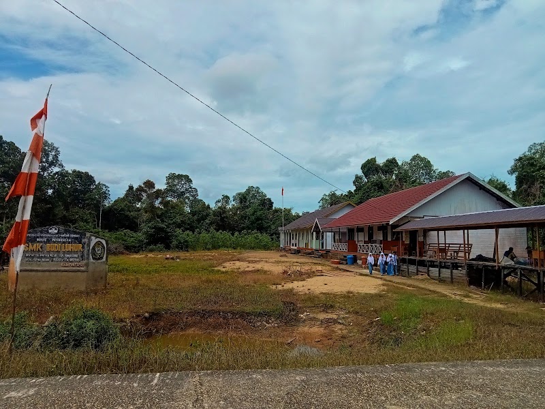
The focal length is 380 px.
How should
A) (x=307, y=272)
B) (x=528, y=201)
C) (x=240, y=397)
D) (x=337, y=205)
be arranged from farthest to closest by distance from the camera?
(x=337, y=205), (x=528, y=201), (x=307, y=272), (x=240, y=397)

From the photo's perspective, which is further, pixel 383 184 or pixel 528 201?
pixel 383 184

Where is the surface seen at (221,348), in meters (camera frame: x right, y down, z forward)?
(-0.81, 2.30, 6.10)

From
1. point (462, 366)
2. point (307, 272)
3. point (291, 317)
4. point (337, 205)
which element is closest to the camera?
point (462, 366)

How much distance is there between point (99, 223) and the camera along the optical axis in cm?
5031

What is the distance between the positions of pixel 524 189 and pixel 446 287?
669 inches

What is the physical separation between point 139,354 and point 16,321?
4.42 meters

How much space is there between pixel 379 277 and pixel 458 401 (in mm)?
16568

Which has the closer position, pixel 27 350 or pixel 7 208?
pixel 27 350

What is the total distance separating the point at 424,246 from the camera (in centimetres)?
2202

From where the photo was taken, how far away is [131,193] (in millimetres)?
59281

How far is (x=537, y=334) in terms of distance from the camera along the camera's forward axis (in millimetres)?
7141

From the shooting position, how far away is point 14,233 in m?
5.42

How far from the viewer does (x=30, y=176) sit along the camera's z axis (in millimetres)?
5395

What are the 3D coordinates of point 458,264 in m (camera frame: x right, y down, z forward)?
(8.49, 2.76, 17.47)

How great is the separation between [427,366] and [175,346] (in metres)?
5.08

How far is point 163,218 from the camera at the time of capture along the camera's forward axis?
45.8 metres

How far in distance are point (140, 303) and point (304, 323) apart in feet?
16.0

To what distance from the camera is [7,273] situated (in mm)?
19188

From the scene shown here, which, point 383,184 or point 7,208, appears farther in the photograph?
point 383,184

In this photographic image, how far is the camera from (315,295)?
43.7ft

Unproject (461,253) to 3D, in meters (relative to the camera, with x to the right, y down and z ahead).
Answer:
(10.28, 2.65, 20.78)

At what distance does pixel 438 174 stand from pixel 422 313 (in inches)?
1497
